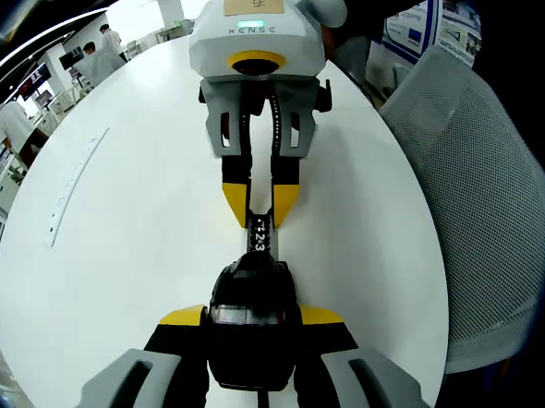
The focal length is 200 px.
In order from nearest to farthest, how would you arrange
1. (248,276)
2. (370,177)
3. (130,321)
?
(248,276) → (130,321) → (370,177)

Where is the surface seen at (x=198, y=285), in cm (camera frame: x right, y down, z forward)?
(-6.7, 7.4, 15.7)

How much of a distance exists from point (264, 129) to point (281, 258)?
0.180m

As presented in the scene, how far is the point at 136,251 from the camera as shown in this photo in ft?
0.564

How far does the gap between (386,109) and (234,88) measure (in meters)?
0.307

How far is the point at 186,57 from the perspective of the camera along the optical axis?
551mm

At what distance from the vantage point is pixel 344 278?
0.525 feet

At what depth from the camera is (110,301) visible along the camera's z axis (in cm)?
14.0

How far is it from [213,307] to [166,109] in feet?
1.260

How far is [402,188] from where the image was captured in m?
0.211

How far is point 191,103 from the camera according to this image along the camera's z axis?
1.046ft

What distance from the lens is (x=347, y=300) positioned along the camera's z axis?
0.490ft

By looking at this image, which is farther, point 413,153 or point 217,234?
point 413,153

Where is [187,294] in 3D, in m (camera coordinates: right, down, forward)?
(-0.077, 0.082, 0.152)

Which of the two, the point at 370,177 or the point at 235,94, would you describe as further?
the point at 370,177

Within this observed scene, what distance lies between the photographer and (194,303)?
148 mm

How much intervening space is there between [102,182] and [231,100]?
0.264 metres

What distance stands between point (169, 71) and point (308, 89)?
61.2 cm

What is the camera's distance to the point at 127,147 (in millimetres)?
266

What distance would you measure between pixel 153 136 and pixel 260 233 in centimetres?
25.4

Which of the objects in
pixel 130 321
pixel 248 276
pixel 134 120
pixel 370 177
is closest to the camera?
pixel 248 276

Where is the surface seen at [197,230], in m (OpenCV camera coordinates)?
(-0.076, 0.026, 0.186)

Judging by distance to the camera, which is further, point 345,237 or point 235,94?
point 345,237
